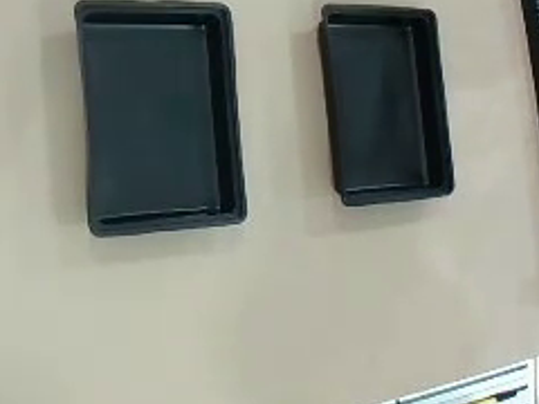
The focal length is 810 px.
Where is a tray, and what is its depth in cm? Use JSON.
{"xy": [156, 59], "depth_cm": 67.9}
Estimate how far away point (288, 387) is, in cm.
74.9
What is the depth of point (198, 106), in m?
0.698
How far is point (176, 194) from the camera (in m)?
0.691
